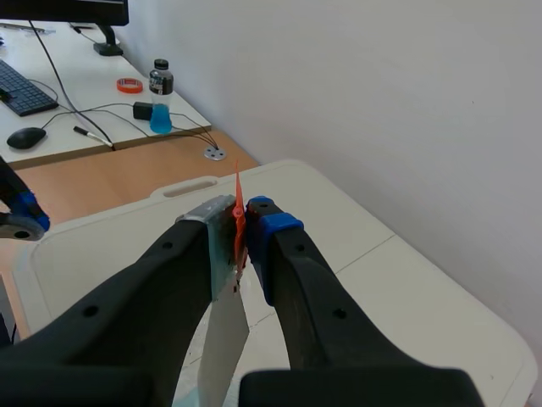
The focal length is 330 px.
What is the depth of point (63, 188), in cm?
82.1
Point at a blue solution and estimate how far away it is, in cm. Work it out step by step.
Pixel: (161, 120)
Edges: (161, 104), (161, 133)
Size in pixels = 133 − 104 = 29 px
True size ≈ 9.1 cm
Distance = focal length × true size ÷ size in pixels = 330 × 9.1 ÷ 29 = 103.6 cm
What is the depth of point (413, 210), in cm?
72.4
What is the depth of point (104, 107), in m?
1.112
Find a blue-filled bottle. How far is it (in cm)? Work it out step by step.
Pixel: (161, 84)
Edges: (161, 59), (161, 133)
Size in pixels = 133 − 59 = 74 px
True size ≈ 23.0 cm
Distance = focal length × true size ÷ size in pixels = 330 × 23.0 ÷ 74 = 102.6 cm
